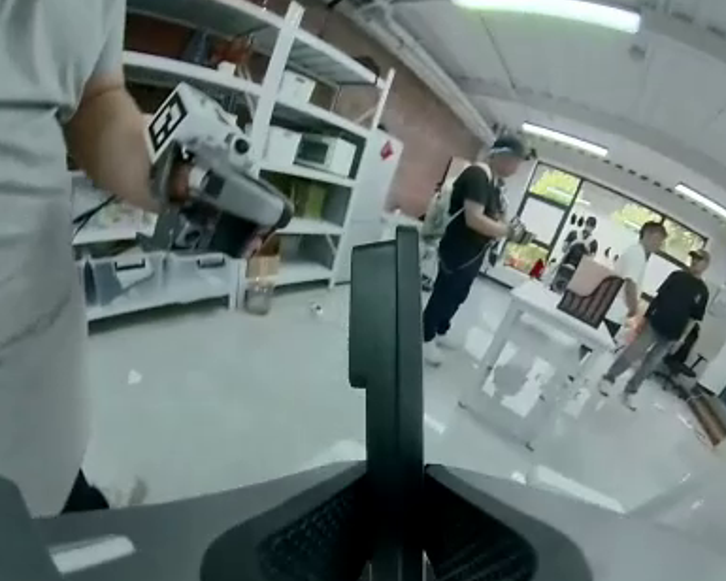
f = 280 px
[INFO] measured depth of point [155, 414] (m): 1.10
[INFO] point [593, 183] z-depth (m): 4.09
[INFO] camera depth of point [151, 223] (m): 1.45
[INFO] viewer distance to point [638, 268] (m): 1.71
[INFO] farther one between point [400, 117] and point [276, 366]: point [400, 117]
